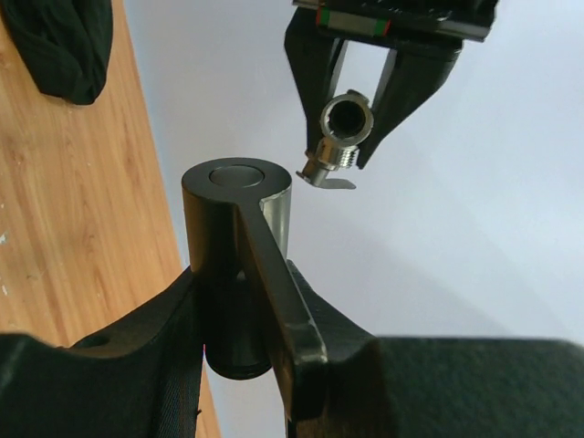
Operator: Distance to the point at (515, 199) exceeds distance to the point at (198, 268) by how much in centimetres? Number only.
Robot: 72.5
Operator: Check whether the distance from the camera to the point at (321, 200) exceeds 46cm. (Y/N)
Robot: Y
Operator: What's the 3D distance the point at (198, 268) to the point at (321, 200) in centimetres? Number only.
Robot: 70.8
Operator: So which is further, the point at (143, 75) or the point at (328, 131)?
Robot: point at (143, 75)
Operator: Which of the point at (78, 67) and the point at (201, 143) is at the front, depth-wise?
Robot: point at (78, 67)
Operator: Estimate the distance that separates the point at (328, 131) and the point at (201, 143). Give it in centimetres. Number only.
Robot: 61.1
